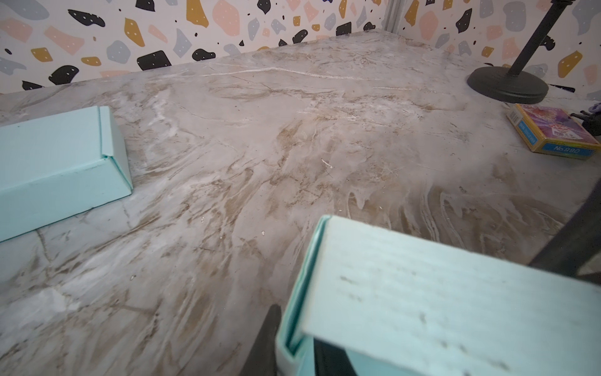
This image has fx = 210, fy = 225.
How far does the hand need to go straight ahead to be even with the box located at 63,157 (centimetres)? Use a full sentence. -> Counting only the direction the gripper points, the box located at 63,157 is ahead of the jaw tips by 12.1 centimeters.
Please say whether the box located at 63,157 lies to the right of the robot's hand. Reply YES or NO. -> NO
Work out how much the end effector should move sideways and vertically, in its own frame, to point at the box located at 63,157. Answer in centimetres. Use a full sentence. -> The alignment correction needed for the box located at 63,157 in the gripper frame is 20.1 centimeters left and 3.5 centimeters up.
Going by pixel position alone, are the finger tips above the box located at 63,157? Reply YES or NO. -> NO.
